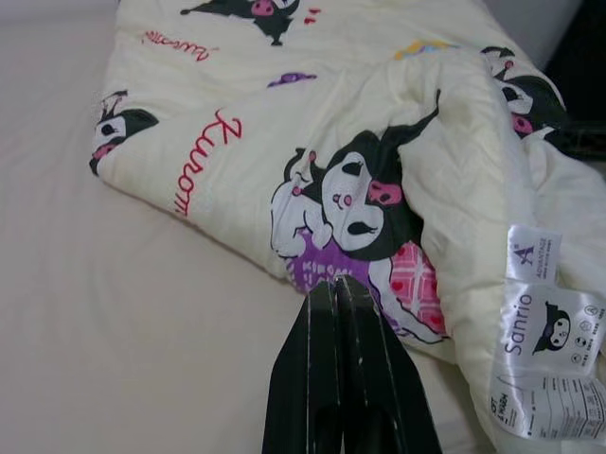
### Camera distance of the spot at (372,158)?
41.1 cm, roughly.

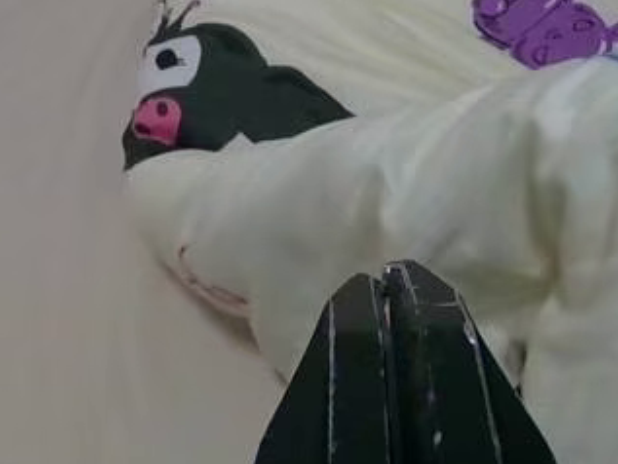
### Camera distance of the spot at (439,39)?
56.2 cm, roughly.

